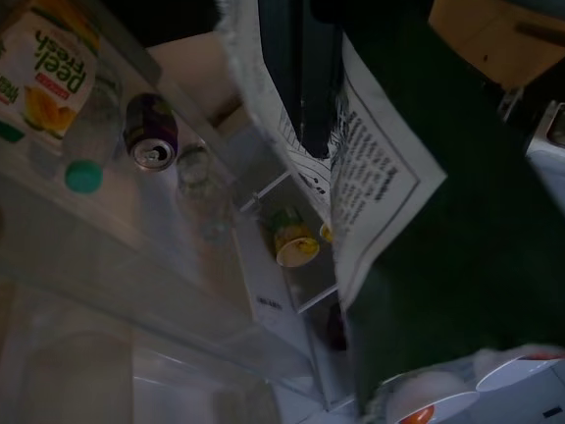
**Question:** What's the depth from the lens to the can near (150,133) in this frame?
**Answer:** approx. 18.1in

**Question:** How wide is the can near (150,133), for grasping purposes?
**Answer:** approx. 2.5in

